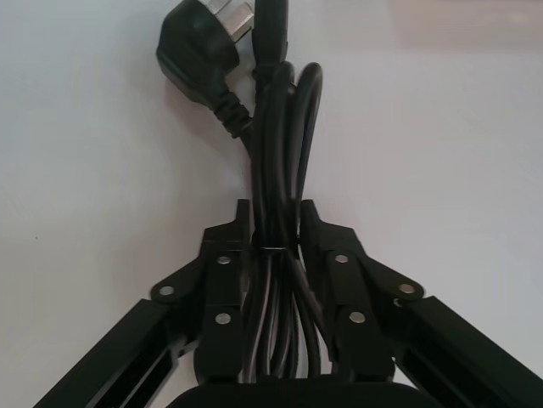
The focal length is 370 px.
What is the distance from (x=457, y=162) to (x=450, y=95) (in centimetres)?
3.9

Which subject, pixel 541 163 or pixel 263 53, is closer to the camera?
pixel 263 53

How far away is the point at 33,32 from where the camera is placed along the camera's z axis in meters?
0.151

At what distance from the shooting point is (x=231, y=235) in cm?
12.3

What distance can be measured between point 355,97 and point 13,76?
6.25 inches

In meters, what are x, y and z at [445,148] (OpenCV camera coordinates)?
(0.098, -0.032, 0.214)

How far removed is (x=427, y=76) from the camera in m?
0.212

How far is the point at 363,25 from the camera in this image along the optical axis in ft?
0.656

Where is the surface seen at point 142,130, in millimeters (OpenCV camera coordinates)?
(-58, -33, 163)

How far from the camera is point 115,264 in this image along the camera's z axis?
0.159 metres

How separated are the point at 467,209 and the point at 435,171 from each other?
0.031 metres

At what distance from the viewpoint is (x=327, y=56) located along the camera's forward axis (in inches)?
7.61

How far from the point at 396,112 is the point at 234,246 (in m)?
0.135

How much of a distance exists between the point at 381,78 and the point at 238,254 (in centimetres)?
14.2

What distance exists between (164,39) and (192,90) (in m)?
0.022

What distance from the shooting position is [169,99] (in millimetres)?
167

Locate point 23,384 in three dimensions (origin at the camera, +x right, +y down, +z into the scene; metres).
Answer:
(-0.102, 0.074, 0.146)

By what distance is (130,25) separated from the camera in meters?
0.163

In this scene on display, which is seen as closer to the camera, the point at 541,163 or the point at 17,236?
the point at 17,236

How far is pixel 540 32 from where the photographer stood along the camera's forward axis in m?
0.239
